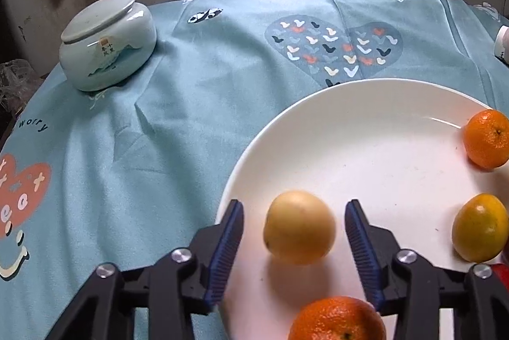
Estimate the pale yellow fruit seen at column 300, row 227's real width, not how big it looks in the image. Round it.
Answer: 3 centimetres.
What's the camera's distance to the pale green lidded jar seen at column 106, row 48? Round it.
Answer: 22 centimetres.
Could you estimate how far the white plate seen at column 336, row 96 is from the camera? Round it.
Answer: 20 centimetres.
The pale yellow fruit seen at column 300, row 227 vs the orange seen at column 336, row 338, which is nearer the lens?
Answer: The orange.
